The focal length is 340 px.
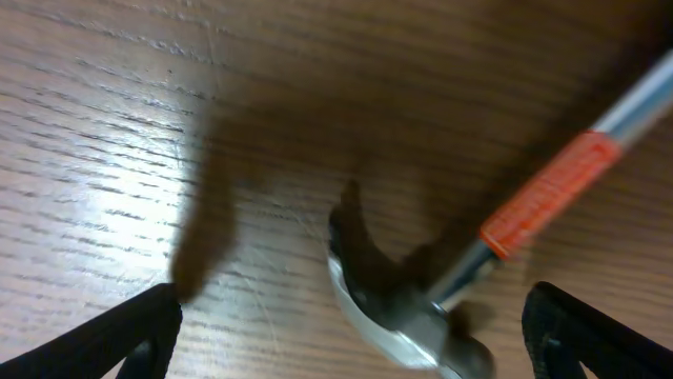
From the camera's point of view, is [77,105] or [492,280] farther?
[492,280]

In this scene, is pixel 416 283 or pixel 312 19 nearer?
pixel 312 19

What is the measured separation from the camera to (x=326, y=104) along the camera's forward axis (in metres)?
0.082

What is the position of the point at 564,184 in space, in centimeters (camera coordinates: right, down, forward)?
(5.5, -0.1, 8.0)

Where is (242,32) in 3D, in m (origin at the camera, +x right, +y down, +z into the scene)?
(-0.020, -0.034, 0.075)

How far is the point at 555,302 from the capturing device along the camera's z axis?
0.262 feet

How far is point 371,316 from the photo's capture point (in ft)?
0.301

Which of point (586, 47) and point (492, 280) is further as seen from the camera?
point (492, 280)

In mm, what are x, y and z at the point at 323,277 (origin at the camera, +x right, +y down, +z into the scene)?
(-3, 26, 100)

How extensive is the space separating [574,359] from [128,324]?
102 millimetres

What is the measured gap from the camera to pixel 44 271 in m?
0.095

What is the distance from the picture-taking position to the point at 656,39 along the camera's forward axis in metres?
0.079

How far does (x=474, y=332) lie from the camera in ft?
0.363

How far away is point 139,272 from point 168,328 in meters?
0.019

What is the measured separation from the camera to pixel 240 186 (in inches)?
3.48

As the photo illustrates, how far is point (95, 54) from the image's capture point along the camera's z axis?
0.075 metres

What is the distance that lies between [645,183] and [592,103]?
3.1cm

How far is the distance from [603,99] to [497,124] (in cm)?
2.7

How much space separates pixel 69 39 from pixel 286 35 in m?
0.047

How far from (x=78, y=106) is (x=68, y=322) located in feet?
0.221

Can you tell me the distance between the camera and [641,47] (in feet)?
0.262
